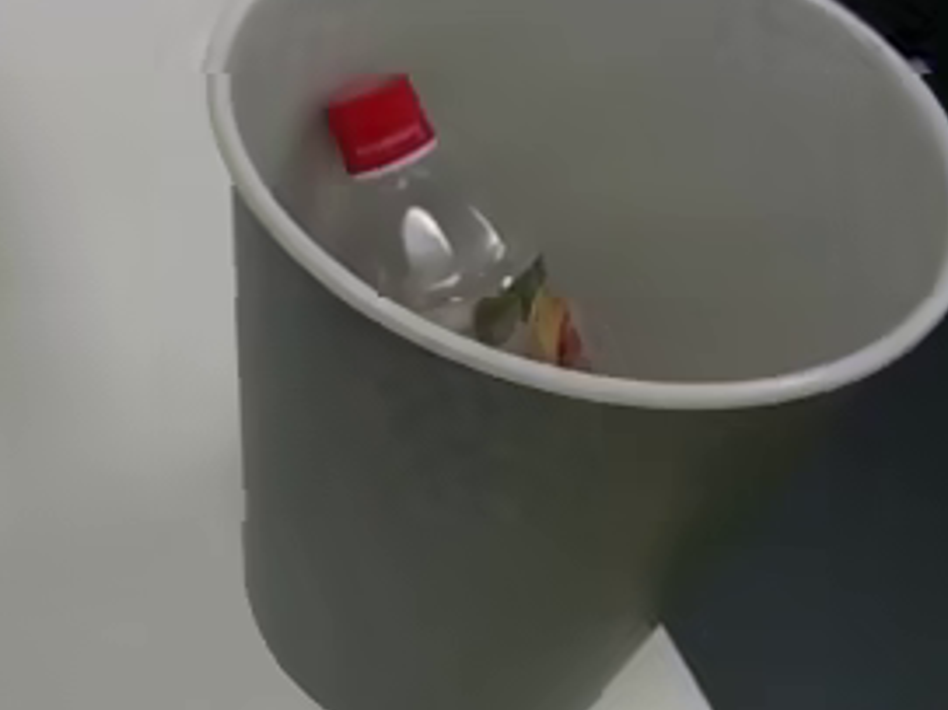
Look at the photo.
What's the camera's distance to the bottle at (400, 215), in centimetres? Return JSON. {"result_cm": 43.7}
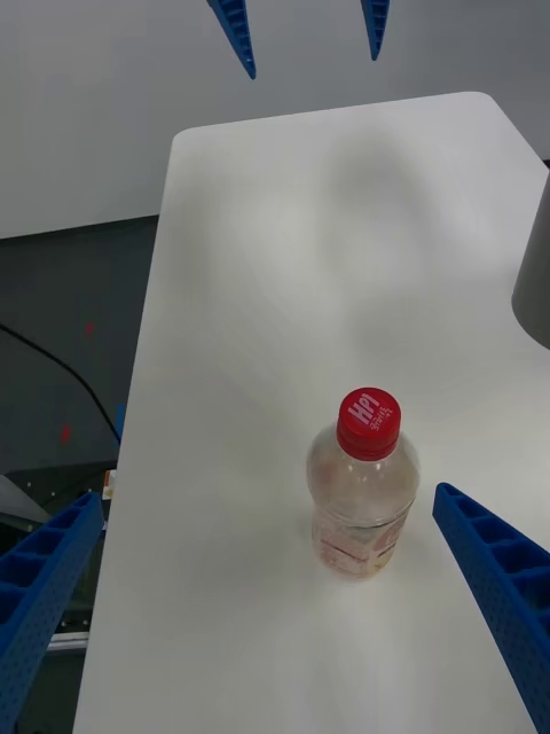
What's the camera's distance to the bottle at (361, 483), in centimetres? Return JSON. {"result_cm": 23.9}
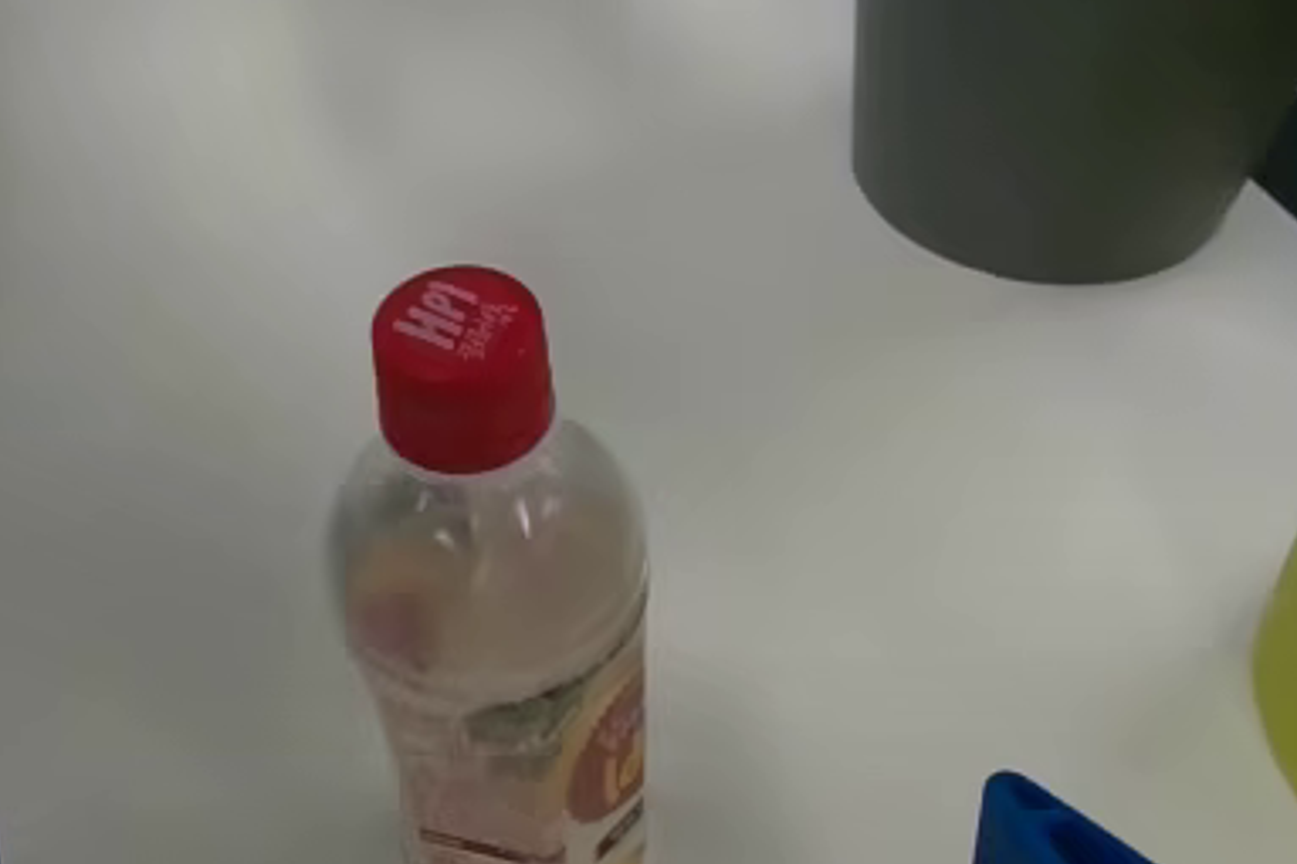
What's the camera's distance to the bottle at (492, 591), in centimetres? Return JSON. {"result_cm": 24.7}
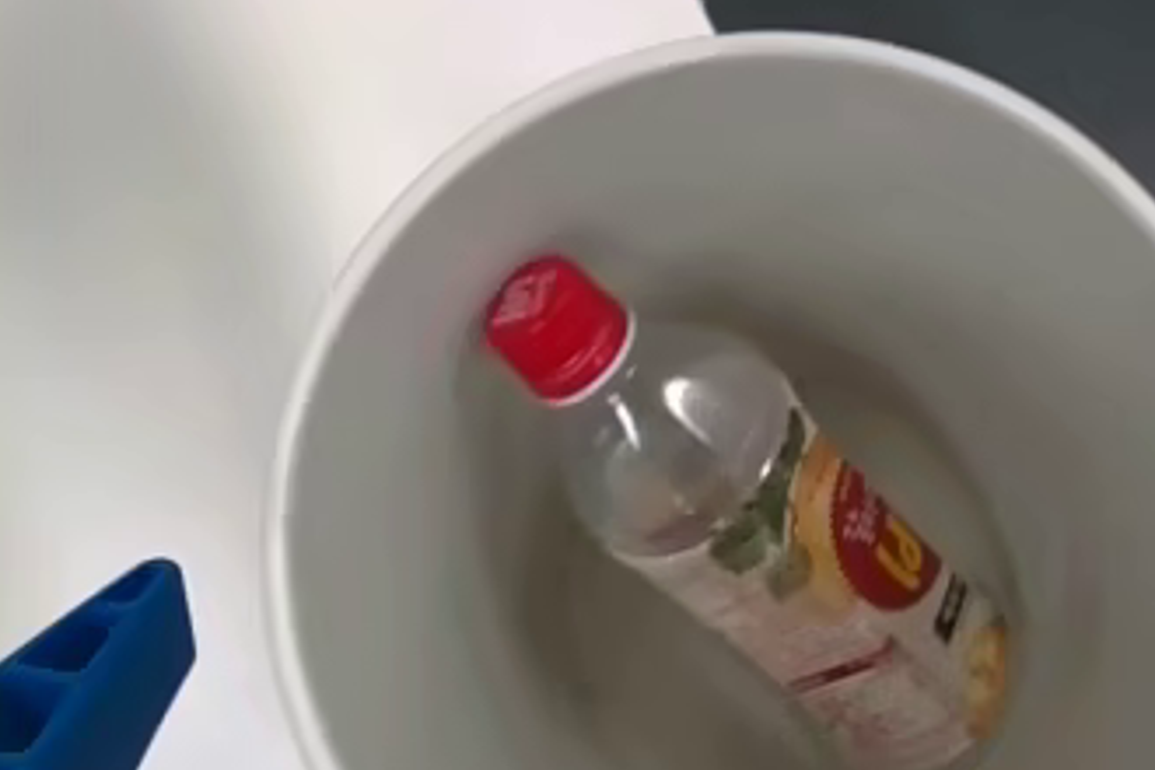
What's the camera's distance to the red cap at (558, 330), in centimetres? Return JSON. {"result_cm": 34.5}
